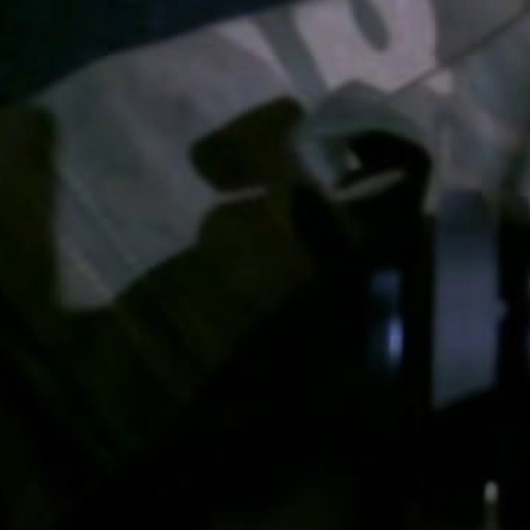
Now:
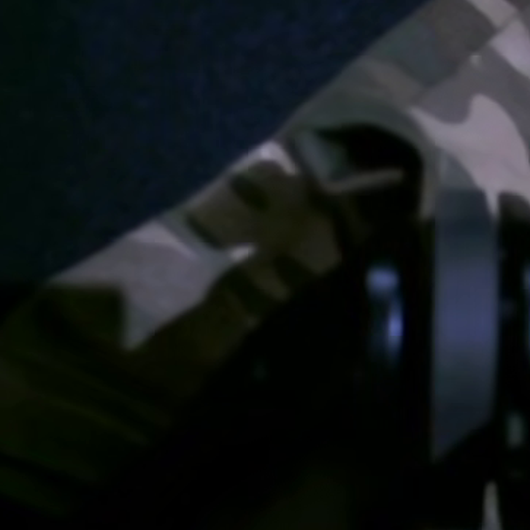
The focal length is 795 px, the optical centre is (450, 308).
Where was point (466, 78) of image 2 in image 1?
out of view
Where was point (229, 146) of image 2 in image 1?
out of view
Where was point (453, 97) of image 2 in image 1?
out of view
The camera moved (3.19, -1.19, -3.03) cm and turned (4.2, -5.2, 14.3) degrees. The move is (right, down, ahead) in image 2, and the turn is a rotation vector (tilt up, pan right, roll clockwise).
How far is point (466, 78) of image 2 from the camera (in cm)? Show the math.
Same point in image 1: out of view, so can't triangulate
Depth ~ 17.7 cm
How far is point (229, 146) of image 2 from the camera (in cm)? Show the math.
Same point in image 1: out of view, so can't triangulate
Depth ~ 17.8 cm
